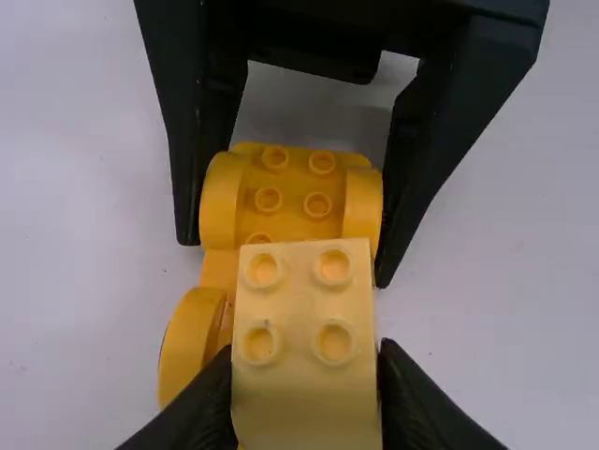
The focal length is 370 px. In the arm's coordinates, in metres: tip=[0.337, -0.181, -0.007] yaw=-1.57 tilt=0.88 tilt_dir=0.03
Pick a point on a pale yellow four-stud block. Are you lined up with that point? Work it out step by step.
Pale yellow four-stud block: at (303, 304)
Spot straight below the gripper: (309, 361)
Gap right in the picture ≈ -0.001 m
Gap up in the picture ≈ 0.011 m
Picture right, in the arm's axes = (cos(yaw), sin(yaw)) = (cos(-1.57), sin(-1.57)) = (0.001, -1.000)
Picture up, in the arm's axes = (-sin(yaw), cos(yaw)) = (1.000, 0.001)
Move = gap right · picture right + gap up · picture up = -0.001 · (0.001, -1.000) + 0.011 · (1.000, 0.001) = (0.011, 0.001) m
New position = tip + move = (0.337, -0.181) + (0.011, 0.001) = (0.348, -0.180) m
Length of the move = √(0.011² + 0.001²) = 0.011 m
Lined up (within 0.02 m)? 0.011 < 0.02, so yes
